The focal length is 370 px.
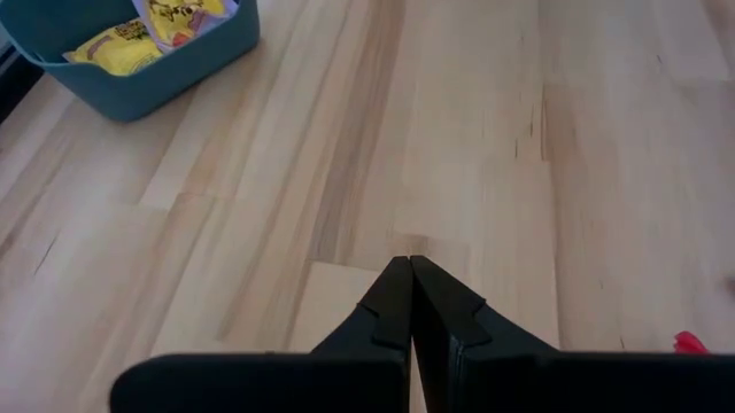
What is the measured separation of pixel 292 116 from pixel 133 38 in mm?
143

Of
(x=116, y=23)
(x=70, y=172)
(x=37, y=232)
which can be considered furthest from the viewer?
(x=116, y=23)

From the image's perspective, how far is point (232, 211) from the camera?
228 mm

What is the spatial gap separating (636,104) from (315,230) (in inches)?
9.47

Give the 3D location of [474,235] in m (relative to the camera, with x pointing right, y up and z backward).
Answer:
(0.061, -0.015, -0.216)

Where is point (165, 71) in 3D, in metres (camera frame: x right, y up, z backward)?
(-0.139, 0.095, -0.252)

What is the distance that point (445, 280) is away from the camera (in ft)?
0.285

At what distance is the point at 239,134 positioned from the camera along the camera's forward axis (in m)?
0.257

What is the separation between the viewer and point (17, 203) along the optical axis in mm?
235

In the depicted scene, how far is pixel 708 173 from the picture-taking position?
0.232 m

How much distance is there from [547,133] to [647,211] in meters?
0.076

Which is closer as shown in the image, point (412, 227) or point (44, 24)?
point (412, 227)

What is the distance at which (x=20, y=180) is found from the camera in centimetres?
24.4

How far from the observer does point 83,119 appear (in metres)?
0.268

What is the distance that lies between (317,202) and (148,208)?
10.6 cm

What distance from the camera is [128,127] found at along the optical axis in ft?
0.864

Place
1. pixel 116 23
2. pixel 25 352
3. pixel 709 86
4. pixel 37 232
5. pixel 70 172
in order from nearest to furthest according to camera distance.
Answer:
pixel 25 352
pixel 37 232
pixel 70 172
pixel 709 86
pixel 116 23

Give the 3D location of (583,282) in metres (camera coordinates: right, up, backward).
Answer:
(0.116, -0.040, -0.201)

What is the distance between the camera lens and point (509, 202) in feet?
0.741

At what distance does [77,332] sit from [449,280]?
21.1 centimetres

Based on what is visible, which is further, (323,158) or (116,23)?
(116,23)

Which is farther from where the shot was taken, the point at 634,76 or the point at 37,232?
the point at 634,76

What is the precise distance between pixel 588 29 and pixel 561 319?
9.62 inches
